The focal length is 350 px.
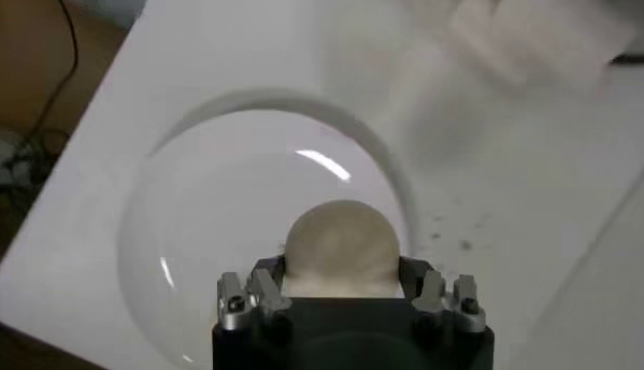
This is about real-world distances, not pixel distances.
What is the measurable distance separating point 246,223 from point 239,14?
223mm

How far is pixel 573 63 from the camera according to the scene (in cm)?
20.9

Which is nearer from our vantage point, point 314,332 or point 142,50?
point 314,332

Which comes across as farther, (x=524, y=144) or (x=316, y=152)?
(x=524, y=144)

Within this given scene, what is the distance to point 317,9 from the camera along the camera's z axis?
1.215 feet

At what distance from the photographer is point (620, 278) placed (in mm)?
403

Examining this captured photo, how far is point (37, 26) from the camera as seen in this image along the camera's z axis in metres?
0.940

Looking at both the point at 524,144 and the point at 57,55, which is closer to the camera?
the point at 524,144

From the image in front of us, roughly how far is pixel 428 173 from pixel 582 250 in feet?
0.779

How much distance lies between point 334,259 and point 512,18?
0.176 m

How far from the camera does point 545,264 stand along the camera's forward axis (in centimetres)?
45.1

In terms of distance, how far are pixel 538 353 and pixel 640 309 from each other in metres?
0.126

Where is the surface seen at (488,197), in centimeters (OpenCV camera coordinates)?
(20.3, 1.5, 42.7)

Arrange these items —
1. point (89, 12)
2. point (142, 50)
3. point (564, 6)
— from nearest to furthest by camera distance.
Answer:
point (564, 6) → point (142, 50) → point (89, 12)

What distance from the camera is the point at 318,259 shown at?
0.220m

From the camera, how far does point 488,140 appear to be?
41.5 centimetres

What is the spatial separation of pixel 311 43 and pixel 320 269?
0.257m

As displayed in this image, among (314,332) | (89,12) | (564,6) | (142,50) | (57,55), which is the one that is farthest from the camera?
(57,55)

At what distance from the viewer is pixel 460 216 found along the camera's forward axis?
0.428m

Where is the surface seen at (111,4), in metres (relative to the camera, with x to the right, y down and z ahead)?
(-0.490, -0.418, 0.809)

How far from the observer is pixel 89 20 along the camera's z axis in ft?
2.893

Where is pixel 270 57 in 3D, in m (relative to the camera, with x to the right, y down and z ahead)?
(-0.055, -0.136, 0.374)

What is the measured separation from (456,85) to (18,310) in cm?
55.1
